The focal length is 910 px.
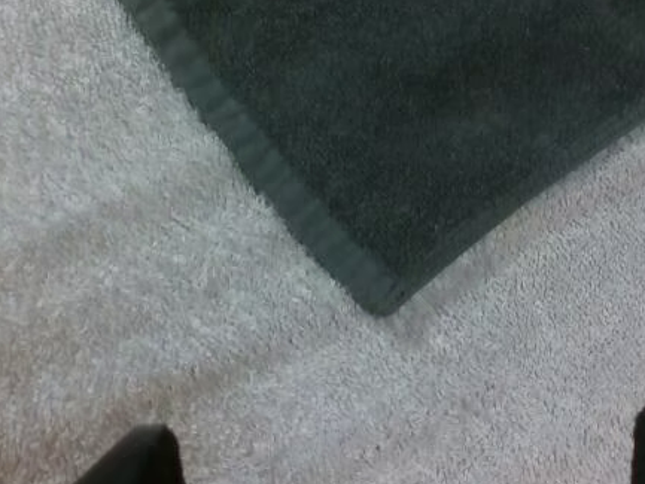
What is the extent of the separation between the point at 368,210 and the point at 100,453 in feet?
0.39

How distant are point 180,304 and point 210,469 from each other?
0.176 feet

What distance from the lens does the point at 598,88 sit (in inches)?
13.86

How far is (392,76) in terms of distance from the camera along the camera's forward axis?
33.3 cm

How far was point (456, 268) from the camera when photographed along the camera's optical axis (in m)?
0.32

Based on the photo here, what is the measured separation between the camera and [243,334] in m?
0.30

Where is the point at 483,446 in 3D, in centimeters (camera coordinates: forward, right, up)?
(31.1, 5.5, -7.0)

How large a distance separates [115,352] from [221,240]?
5.0 cm

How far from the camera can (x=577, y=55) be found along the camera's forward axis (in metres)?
0.35

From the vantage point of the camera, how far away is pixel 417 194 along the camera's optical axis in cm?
32.6

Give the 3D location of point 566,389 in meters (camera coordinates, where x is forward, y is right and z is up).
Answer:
(0.322, 0.088, -0.053)

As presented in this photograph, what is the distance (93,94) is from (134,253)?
0.183ft

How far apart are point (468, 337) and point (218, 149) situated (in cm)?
10.9

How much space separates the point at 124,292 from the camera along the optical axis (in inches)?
11.65

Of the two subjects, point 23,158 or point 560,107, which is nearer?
point 23,158

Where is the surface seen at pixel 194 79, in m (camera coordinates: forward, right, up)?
(0.317, -0.044, 0.056)

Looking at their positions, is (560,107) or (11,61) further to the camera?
(560,107)

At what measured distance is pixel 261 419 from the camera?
0.30 metres

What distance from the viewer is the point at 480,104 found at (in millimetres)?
339
